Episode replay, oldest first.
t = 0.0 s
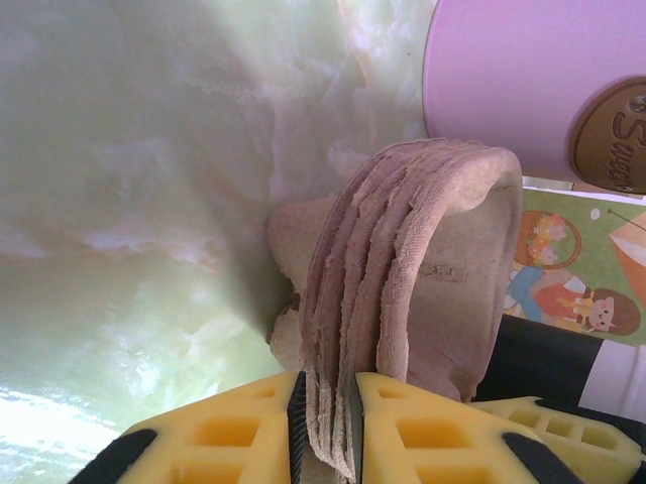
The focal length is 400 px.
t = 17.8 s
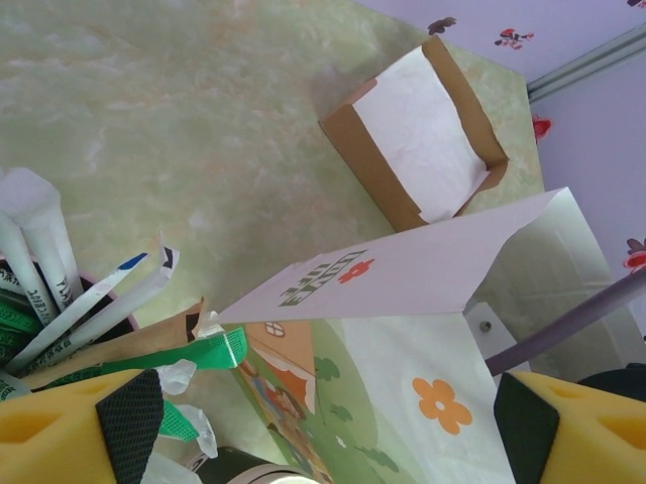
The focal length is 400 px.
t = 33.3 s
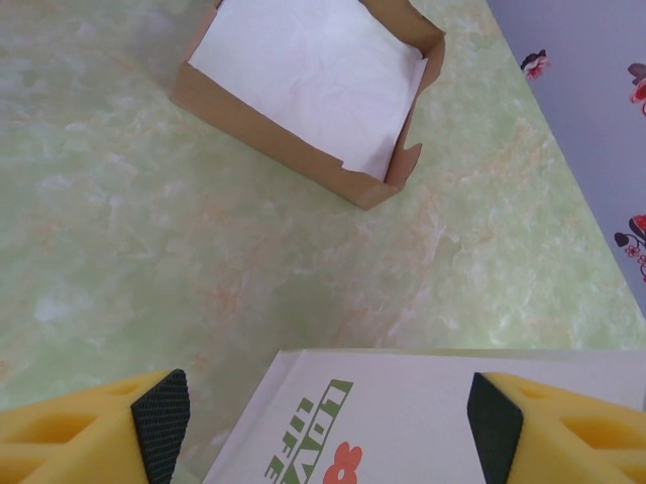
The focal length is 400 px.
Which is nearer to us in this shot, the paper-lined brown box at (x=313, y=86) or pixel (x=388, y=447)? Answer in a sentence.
That's pixel (x=388, y=447).

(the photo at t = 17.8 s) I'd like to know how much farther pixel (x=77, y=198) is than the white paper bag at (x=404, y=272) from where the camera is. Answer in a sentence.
Pixel (x=77, y=198) is 4.3 in farther back.

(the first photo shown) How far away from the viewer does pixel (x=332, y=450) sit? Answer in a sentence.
The depth is 4.2 in.

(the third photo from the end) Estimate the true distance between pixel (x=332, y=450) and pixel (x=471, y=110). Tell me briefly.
About 6.0 in.

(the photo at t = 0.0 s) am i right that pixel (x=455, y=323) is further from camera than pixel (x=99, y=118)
Yes.

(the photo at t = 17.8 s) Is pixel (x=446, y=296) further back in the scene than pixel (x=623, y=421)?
Yes.

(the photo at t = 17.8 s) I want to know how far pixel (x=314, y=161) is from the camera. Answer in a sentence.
It's roughly 17.4 in from the lens.

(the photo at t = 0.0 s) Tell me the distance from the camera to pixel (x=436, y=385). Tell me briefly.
6.1 in, roughly.

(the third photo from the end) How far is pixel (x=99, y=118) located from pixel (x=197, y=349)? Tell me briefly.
Roughly 3.0 in in a straight line.

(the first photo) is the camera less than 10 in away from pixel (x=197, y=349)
Yes.

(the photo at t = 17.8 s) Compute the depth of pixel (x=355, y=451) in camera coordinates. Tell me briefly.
Depth: 9.2 in.

